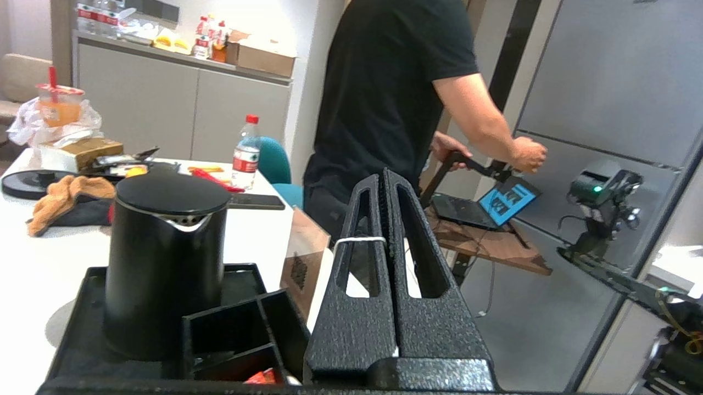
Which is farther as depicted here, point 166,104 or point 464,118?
point 166,104

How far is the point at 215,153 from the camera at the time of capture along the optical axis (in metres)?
2.02

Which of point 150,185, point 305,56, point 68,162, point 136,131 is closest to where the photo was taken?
point 150,185

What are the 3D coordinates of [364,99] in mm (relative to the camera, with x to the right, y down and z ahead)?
(26, -242, 857)

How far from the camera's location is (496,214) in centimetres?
126.7

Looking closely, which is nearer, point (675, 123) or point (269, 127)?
point (675, 123)

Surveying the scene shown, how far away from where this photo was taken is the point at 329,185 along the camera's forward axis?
2.998ft

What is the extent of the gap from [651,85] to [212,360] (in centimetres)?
134.5

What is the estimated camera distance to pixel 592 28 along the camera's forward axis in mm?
1220

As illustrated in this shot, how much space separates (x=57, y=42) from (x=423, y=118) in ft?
6.37

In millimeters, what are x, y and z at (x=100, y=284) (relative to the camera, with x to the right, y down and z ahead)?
(-348, 117, 484)

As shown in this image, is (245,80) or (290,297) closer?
(290,297)

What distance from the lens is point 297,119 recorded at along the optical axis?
2.36m

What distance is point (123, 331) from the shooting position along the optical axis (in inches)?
14.87

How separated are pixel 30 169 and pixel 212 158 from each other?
126.9 cm

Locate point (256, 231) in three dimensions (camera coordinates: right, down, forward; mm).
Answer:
(-206, 68, 754)

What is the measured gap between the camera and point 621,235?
1052 millimetres

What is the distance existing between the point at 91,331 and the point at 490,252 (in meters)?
0.96

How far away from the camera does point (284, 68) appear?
203.6 centimetres

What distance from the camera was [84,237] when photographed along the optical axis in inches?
23.39

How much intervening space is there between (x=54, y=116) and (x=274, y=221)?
0.56m

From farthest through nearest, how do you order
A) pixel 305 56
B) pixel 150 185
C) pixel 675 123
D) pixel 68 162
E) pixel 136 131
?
pixel 305 56, pixel 136 131, pixel 675 123, pixel 68 162, pixel 150 185

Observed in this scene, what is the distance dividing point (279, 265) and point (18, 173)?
58.1 centimetres
